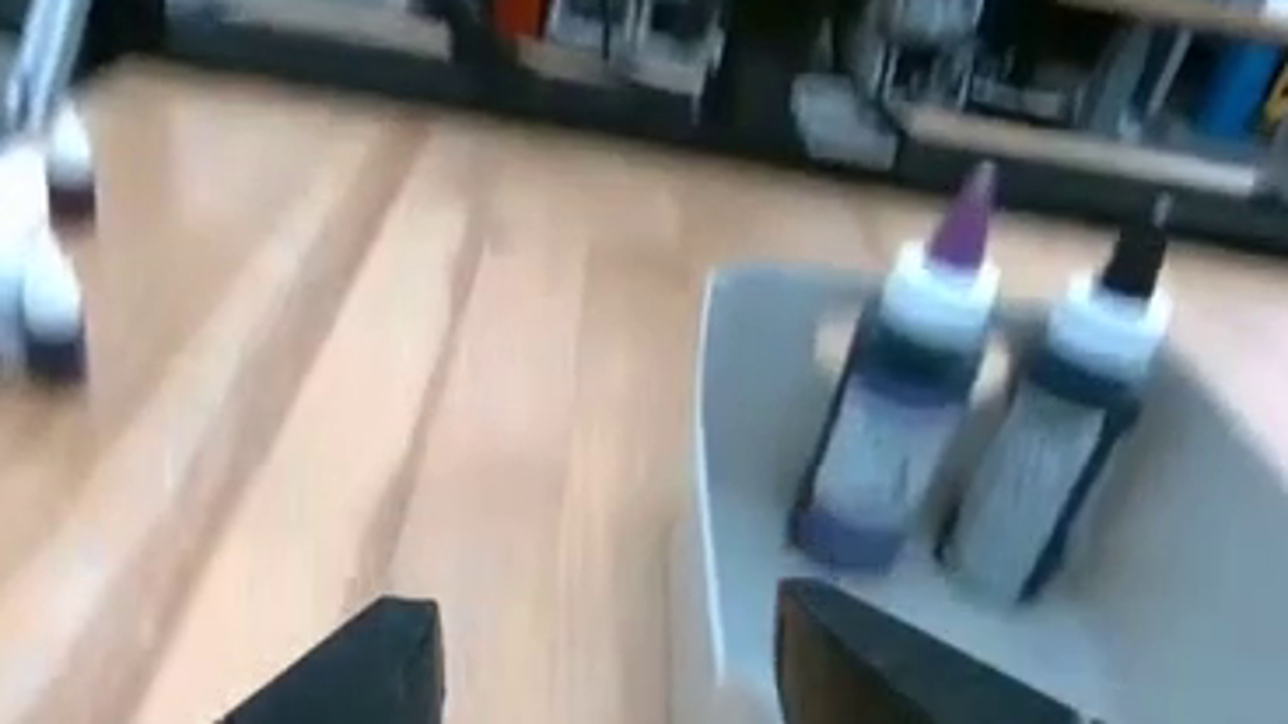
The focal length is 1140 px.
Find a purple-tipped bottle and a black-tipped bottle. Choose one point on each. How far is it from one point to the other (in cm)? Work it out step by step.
Purple-tipped bottle: pixel (929, 316), depth ≈ 29.4 cm
Black-tipped bottle: pixel (1093, 365), depth ≈ 29.4 cm
Gap in the image plane ≈ 4.5 cm
Depth gap = 29.4 - 29.4 = 0.0 cm
Straight-line distance = √(gap in the image plane² + depth gap²) = √(4.5² + 0.0²) = 4.5 cm
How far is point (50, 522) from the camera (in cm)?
31.4
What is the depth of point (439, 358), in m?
0.419
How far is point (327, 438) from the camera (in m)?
0.366
